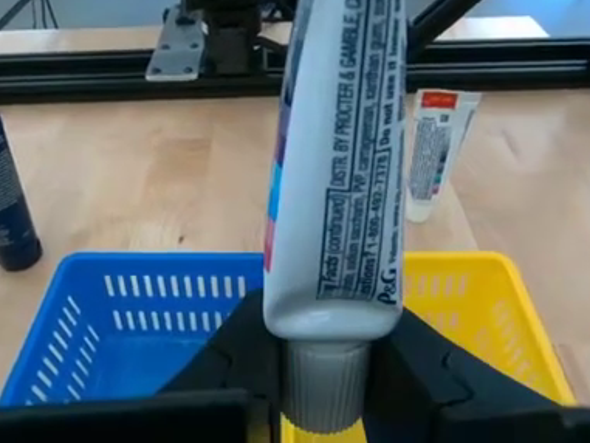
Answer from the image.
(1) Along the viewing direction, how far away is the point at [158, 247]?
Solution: 33.5 centimeters
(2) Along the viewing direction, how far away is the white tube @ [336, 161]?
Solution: 7.3 centimeters
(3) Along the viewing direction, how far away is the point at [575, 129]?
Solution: 43.8 centimeters
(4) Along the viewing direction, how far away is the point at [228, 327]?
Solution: 8.3 centimeters
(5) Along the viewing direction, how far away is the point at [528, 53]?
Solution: 51.1 centimeters
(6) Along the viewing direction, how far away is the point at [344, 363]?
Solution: 8.0 centimeters
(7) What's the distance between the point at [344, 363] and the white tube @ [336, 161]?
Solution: 3.2 centimeters
